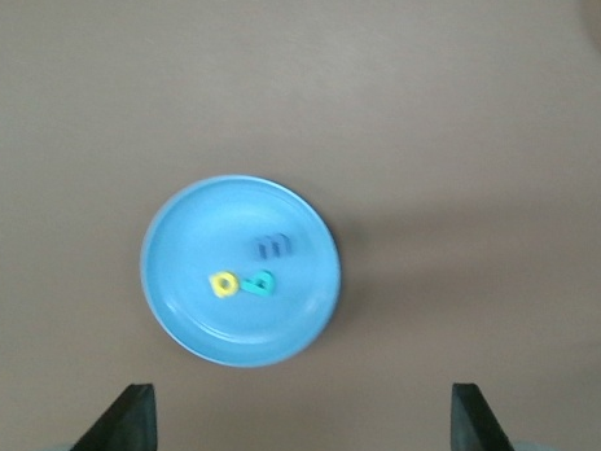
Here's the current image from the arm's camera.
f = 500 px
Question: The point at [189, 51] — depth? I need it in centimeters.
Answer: 50.0 centimeters

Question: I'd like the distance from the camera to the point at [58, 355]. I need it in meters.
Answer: 0.569 meters

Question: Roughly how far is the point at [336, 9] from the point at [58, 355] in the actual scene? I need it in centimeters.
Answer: 46.9 centimeters

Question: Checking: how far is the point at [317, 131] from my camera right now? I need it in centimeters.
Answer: 50.5 centimeters

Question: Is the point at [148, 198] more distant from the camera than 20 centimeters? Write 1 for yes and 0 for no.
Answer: 1

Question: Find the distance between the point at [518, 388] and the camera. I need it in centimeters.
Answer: 53.8 centimeters

